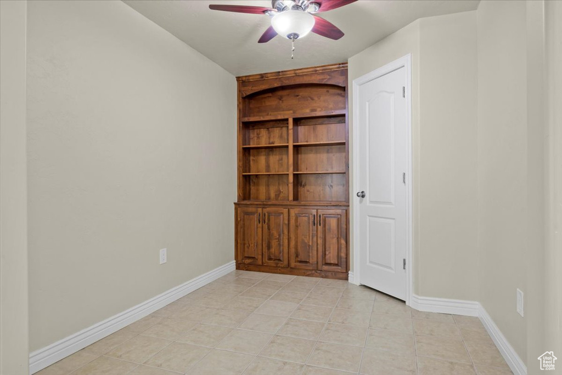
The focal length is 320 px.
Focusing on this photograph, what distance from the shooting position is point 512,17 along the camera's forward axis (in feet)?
6.56

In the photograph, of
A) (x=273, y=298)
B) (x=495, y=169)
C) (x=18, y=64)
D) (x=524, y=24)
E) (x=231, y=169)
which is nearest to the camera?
(x=18, y=64)

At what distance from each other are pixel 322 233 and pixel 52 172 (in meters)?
2.77

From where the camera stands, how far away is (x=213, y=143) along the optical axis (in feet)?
12.6

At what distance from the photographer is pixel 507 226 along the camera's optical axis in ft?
6.81

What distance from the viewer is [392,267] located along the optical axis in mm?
3156

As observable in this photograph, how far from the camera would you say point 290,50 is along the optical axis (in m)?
3.46

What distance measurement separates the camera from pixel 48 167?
1.98 meters

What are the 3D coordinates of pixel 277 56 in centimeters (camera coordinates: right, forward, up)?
(-4, 364, 148)

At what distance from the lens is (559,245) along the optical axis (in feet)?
3.43

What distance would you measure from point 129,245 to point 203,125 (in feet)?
5.22

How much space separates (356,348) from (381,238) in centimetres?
136

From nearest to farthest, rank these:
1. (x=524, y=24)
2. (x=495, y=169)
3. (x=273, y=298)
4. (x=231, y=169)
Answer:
(x=524, y=24)
(x=495, y=169)
(x=273, y=298)
(x=231, y=169)

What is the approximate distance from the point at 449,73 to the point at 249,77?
8.05 ft

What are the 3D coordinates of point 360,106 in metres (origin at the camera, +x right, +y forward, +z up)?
(0.89, 3.57, 0.90)

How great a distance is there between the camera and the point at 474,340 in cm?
226

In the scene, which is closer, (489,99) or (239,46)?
(489,99)

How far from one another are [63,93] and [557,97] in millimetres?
2545

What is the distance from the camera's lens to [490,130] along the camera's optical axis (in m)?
2.38

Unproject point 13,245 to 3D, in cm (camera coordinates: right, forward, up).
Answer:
(-77, 93, -17)

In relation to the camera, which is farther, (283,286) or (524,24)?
(283,286)

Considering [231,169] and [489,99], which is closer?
[489,99]

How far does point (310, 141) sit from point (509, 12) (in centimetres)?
251
